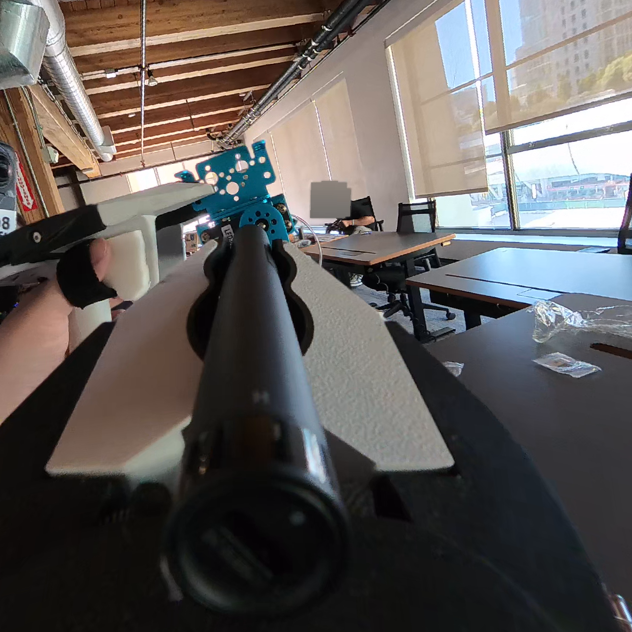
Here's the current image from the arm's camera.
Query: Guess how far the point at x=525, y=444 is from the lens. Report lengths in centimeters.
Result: 45 cm.
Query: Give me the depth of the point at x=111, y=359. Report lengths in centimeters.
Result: It's 8 cm away.
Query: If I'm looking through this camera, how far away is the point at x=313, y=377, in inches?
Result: About 3 in from the camera.
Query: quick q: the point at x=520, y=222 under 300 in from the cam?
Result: yes
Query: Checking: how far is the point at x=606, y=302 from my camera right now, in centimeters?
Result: Approximately 73 cm.
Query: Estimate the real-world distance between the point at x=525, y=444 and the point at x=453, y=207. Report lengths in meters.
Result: Looks like 5.08 m.
